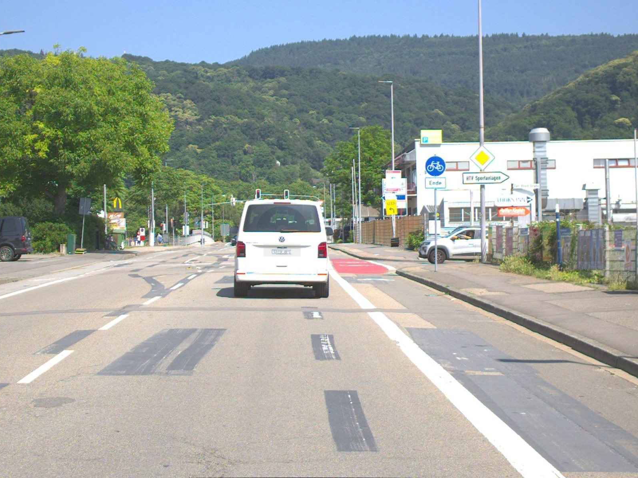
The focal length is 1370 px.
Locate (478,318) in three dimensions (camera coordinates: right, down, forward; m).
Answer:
(2.60, 1.29, 22.37)

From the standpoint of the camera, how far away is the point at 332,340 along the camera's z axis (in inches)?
696

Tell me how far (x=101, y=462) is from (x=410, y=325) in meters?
11.5

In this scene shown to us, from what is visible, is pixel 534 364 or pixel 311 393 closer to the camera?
pixel 311 393

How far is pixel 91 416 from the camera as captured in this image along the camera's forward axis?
11.0 metres

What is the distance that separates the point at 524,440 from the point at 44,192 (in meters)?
70.6

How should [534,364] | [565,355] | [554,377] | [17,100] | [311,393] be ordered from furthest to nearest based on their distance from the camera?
[17,100] > [565,355] > [534,364] > [554,377] > [311,393]

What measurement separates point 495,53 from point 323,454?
3500cm

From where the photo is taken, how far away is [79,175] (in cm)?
7538

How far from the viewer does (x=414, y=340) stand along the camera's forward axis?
17808mm

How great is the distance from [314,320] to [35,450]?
38.6 ft

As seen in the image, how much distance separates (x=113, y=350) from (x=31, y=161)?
6024 cm

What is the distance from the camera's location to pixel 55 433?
32.8 ft

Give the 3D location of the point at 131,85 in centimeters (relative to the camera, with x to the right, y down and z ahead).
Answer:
(-1040, -844, 7548)

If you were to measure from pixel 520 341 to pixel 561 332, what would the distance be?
0.58 m

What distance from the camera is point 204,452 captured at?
362 inches

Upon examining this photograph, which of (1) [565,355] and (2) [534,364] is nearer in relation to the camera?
(2) [534,364]

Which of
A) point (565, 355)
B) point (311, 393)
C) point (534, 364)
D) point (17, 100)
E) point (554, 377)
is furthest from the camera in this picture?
point (17, 100)

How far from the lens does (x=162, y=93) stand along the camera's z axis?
3007 inches

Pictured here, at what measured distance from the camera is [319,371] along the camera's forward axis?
14.1 metres

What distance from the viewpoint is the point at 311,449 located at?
9364mm

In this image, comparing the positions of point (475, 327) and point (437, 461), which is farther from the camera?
point (475, 327)

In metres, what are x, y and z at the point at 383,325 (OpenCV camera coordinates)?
(0.96, 1.27, 20.27)
